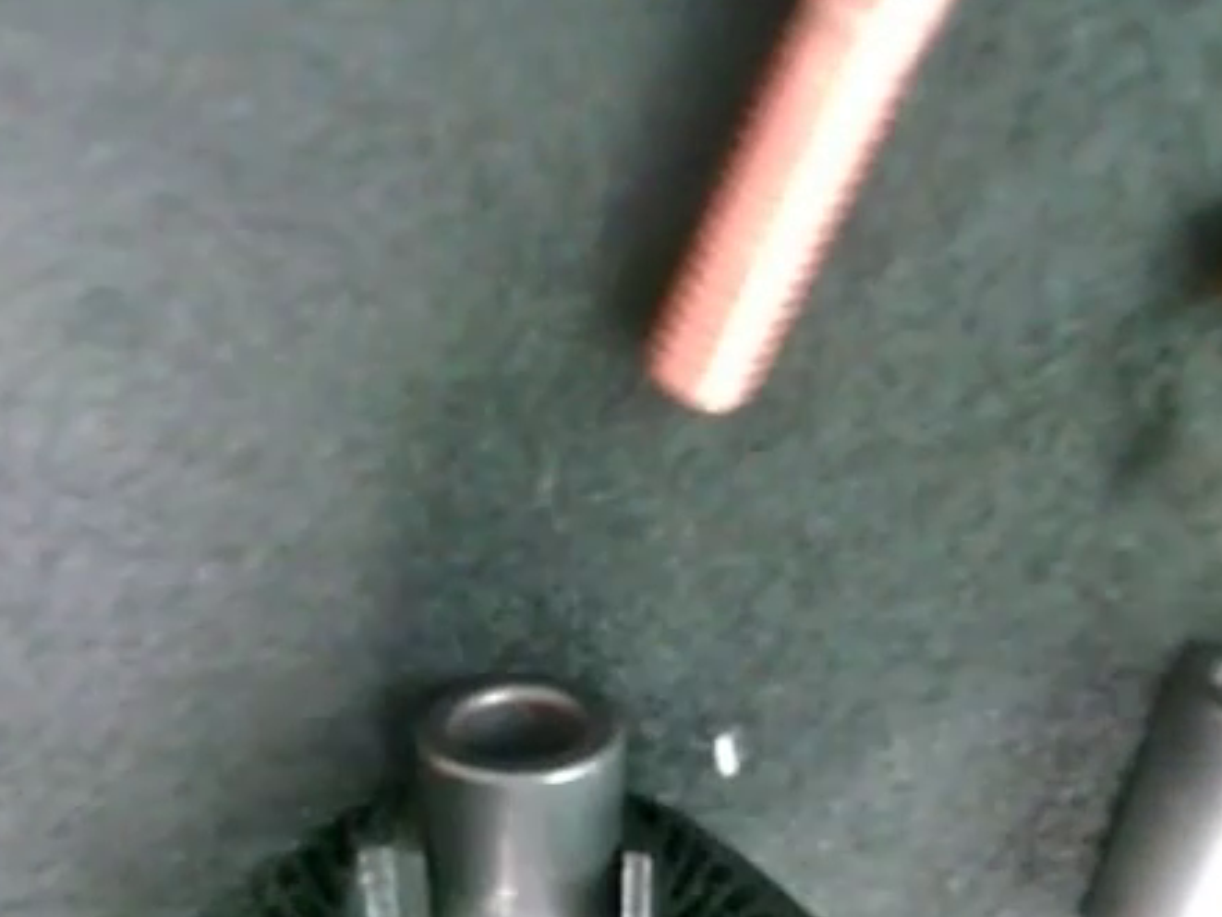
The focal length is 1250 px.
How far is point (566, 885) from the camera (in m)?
0.109
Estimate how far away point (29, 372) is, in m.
0.104
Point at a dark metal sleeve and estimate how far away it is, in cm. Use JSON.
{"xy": [514, 882], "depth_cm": 10.7}
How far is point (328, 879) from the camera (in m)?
0.111
